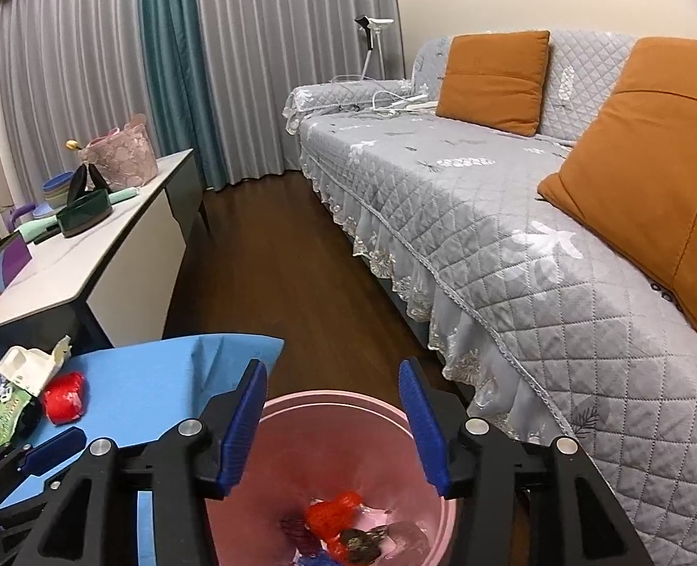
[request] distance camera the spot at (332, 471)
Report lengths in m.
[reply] 0.383 metres.
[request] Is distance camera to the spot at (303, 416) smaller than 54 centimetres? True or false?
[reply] True.
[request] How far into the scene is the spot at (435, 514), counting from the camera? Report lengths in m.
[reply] 0.232 metres.
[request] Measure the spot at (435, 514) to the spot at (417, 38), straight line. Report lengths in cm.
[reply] 223.3 centimetres.
